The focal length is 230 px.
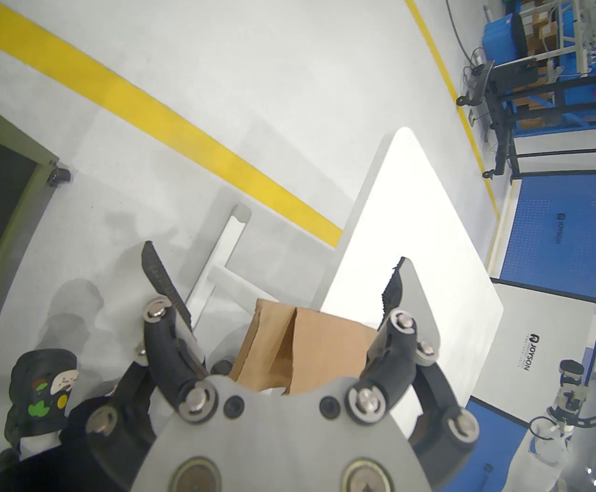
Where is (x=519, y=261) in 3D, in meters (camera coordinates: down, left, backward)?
(0.186, -2.787, -2.787)

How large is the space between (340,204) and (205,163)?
0.649m

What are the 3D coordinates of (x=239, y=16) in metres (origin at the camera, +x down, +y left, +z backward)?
(-0.774, 0.194, -0.706)

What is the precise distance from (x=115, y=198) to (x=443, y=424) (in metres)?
0.768

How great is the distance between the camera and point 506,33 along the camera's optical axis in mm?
1878

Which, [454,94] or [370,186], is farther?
[454,94]

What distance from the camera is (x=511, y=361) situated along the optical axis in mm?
2470

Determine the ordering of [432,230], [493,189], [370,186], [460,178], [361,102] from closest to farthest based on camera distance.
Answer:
1. [370,186]
2. [432,230]
3. [361,102]
4. [460,178]
5. [493,189]

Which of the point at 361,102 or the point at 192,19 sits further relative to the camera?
the point at 361,102

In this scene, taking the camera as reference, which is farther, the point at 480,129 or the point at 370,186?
the point at 480,129

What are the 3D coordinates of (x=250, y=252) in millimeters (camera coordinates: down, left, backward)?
(25, 181, -848)

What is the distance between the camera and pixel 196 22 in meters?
0.633

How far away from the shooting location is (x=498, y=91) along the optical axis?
6.013 feet

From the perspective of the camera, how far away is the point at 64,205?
50.7 cm

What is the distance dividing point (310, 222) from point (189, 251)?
522 millimetres

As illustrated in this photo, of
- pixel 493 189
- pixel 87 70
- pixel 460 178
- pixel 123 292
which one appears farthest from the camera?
pixel 493 189

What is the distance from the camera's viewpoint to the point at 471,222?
2323 mm

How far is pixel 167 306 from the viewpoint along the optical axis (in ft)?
0.271

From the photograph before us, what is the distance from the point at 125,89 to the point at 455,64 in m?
2.265

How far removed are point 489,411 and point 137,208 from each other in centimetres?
377.1

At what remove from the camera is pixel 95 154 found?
0.536 meters

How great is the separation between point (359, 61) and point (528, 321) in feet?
10.728

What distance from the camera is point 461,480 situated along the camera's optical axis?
88.39 inches
